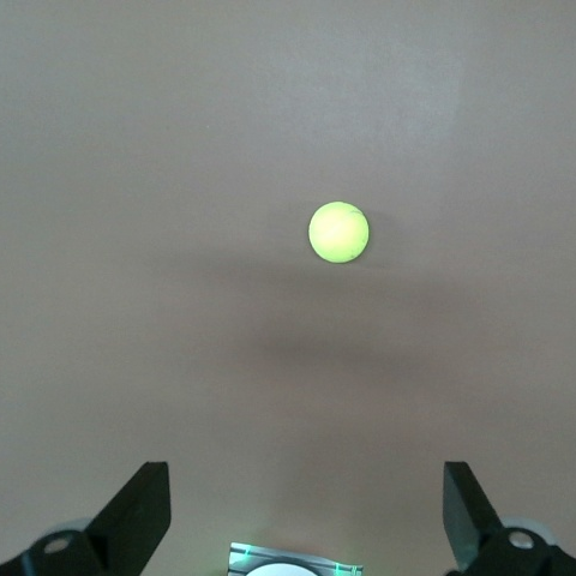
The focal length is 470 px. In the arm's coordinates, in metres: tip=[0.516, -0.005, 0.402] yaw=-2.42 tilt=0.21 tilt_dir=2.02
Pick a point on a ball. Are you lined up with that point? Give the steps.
Ball: pixel (340, 232)
Spot straight below the gripper: (345, 255)
Offset right in the picture ≈ -0.005 m
Offset up in the picture ≈ 0.027 m
Picture right, in the arm's axes = (cos(yaw), sin(yaw)) = (cos(-2.42), sin(-2.42)) = (-0.751, -0.661)
Picture up, in the arm's axes = (-sin(yaw), cos(yaw)) = (0.661, -0.751)
Move = offset right × picture right + offset up × picture up = -0.005 × (-0.751, -0.661) + 0.027 × (0.661, -0.751) = (0.022, -0.017) m
New position = tip + move = (0.516, -0.005) + (0.022, -0.017) = (0.538, -0.022) m
Length of the move = √(0.022² + (-0.017)²) = 0.028 m
Lined up (within 0.02 m)? 0.028 ≥ 0.02, so no
